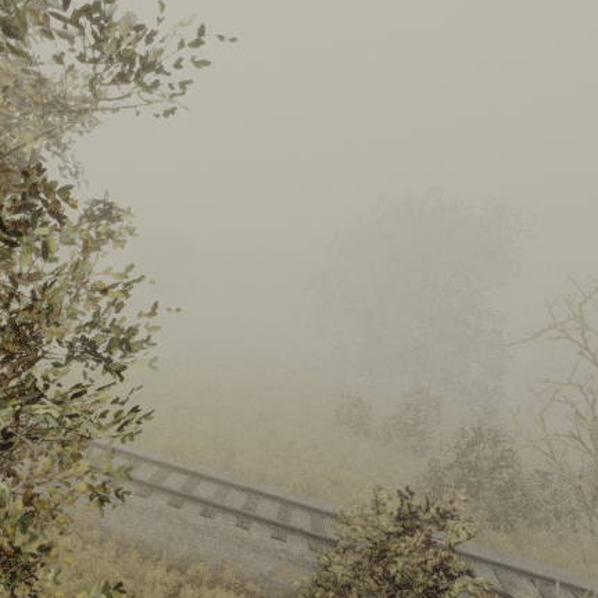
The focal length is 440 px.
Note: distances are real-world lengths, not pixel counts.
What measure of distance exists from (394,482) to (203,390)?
1197 cm

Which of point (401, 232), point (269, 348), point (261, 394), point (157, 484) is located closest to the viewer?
point (157, 484)

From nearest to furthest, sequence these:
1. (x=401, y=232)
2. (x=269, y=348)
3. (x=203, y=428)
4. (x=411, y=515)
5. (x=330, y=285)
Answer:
(x=411, y=515), (x=203, y=428), (x=401, y=232), (x=330, y=285), (x=269, y=348)

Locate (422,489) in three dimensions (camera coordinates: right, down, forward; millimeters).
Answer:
(4607, 7188, 18282)

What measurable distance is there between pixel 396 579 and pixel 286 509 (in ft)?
20.1

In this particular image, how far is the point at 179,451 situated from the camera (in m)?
16.6

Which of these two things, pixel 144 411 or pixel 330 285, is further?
pixel 330 285

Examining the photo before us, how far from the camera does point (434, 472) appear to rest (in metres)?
18.5

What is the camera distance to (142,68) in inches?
120

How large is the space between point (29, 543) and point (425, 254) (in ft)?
112

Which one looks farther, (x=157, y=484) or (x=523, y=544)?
(x=523, y=544)

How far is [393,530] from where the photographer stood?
8.73 m

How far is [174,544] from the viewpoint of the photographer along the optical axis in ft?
36.9

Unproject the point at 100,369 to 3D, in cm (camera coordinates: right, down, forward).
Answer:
(-1220, 429, 2653)

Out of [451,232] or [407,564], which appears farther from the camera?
[451,232]

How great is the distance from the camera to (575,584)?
13733 mm

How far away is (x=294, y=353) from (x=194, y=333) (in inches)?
478

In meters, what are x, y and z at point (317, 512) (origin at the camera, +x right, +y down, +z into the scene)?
(0.46, 6.43, 14.24)
